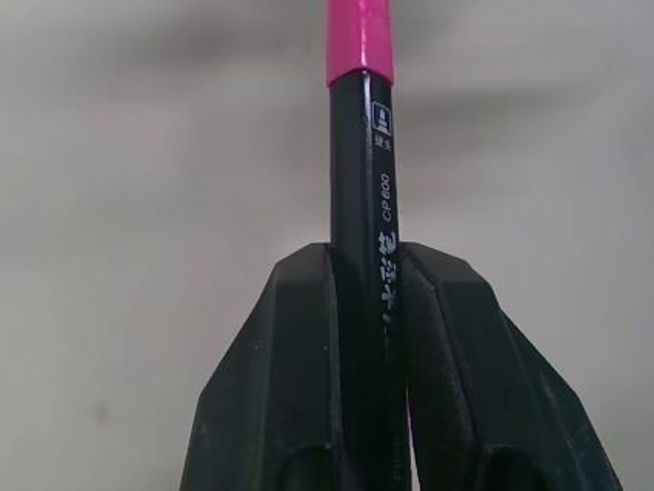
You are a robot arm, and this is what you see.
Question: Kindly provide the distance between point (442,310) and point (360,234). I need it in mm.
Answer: Close to 23 mm.

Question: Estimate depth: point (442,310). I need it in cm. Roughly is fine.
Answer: That's 7 cm.

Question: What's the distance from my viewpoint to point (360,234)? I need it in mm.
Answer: 92 mm from the camera.

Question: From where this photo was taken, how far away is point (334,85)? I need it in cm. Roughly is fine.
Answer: The camera is 11 cm from point (334,85).

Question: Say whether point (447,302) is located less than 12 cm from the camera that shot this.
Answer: Yes

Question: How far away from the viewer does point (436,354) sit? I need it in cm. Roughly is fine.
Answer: Estimated at 7 cm.

